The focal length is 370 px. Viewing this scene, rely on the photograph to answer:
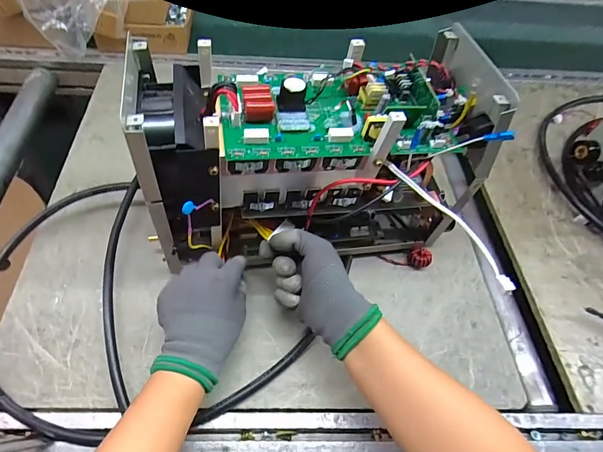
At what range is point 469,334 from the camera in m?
0.48

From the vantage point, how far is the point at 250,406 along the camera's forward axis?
0.40m

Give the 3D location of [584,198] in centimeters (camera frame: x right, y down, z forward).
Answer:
(43.1, -4.2, 62.1)

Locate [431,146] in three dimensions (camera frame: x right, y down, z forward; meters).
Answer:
(0.123, -0.077, 0.375)

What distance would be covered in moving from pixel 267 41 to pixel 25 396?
0.73 m

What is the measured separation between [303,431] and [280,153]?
28.6 cm

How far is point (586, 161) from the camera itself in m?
0.62

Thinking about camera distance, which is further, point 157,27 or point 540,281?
point 157,27

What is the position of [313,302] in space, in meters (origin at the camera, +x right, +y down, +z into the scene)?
(0.011, 0.077, 0.379)

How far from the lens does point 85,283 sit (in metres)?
0.44

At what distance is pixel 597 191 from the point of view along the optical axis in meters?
0.60

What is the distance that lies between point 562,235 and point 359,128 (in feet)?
1.30

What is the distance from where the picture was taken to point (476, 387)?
443mm

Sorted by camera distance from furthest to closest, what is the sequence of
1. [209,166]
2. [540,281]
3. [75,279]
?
[540,281], [75,279], [209,166]

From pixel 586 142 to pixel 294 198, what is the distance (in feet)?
1.60

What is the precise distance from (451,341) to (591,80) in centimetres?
68.2

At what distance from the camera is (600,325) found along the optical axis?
19.46 inches

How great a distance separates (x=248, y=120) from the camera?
35.5 centimetres

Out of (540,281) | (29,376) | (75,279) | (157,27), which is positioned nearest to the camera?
(29,376)

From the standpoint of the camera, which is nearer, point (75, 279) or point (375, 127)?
point (375, 127)

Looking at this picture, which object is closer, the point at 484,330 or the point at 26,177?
the point at 484,330

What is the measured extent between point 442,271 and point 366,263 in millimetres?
104

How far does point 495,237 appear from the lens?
57.7 cm
